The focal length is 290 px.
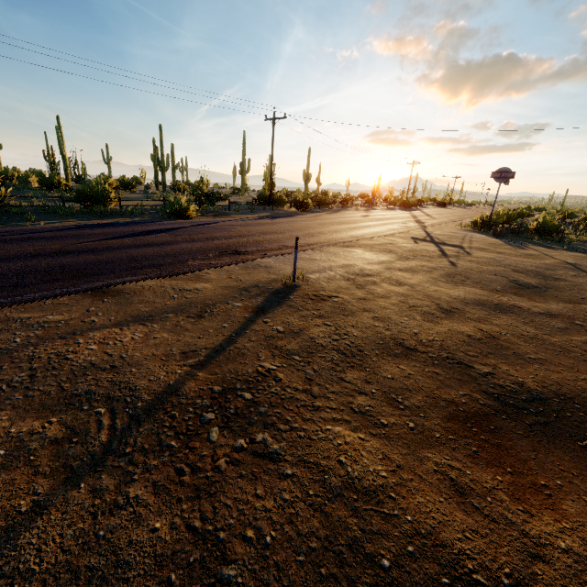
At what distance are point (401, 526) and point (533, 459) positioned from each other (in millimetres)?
1816

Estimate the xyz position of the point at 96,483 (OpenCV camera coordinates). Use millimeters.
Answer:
(-1517, 1468, 2264)

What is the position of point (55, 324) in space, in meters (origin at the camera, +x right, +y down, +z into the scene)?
(-3.54, 0.46, 4.37)

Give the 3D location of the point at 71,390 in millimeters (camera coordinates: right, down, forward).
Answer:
(-2369, 1035, 3139)

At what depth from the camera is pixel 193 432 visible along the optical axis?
2826mm

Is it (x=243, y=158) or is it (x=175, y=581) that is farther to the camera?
(x=243, y=158)

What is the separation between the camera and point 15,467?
2.34m

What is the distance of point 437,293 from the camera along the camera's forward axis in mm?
7320

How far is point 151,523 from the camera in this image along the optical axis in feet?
6.65

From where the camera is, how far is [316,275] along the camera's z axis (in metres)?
7.83

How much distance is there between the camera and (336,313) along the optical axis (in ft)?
18.8

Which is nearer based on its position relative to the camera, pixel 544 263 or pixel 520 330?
pixel 520 330

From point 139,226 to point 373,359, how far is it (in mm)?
12495

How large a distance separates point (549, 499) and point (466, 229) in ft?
82.4

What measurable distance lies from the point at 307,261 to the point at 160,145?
36109mm

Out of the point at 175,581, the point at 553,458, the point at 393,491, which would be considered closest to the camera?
the point at 175,581

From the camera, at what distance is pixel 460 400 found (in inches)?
145

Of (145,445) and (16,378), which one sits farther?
(16,378)

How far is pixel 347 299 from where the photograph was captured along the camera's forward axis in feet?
21.3

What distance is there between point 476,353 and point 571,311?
4951 millimetres

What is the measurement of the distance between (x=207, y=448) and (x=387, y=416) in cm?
192

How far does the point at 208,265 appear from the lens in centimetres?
770

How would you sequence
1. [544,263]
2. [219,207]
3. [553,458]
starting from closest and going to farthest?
[553,458] < [544,263] < [219,207]
